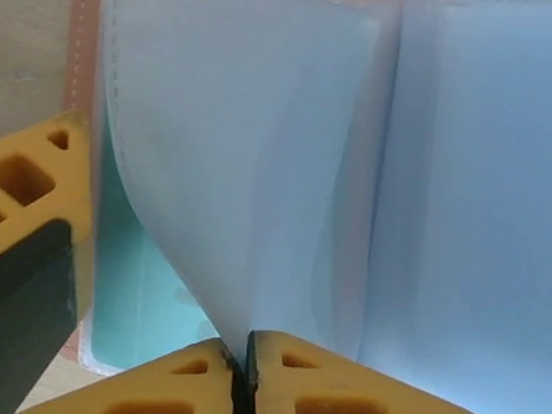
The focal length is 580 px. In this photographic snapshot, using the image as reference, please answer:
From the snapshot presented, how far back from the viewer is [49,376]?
0.164 metres

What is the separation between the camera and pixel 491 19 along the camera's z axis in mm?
102

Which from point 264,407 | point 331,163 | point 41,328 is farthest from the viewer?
point 331,163

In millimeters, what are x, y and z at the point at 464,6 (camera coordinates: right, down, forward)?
(34, -37, 104)

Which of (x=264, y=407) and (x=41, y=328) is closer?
(x=264, y=407)

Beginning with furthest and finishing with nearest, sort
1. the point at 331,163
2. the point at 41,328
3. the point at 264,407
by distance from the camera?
the point at 331,163 → the point at 41,328 → the point at 264,407

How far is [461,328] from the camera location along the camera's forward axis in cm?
11.9

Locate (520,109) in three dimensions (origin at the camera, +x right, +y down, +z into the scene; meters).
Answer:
(0.043, -0.017, 0.104)

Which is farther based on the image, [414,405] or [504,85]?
[504,85]

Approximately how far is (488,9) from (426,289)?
5.5cm

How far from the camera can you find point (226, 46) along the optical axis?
11.0cm

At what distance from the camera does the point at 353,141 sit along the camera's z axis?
0.379 ft

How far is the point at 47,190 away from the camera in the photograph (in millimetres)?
101

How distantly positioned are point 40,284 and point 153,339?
1.96 inches

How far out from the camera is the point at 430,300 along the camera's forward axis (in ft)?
0.394

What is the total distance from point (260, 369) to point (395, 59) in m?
0.065

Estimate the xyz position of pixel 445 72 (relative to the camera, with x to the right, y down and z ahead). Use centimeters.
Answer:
(3.1, -2.5, 10.6)

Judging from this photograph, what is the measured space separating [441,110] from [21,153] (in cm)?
7.7

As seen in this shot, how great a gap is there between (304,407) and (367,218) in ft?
0.180

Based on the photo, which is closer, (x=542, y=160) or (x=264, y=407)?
(x=264, y=407)

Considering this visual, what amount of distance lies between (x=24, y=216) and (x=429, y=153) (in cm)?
7.4

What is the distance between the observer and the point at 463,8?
0.104m

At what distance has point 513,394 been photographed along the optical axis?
120 millimetres
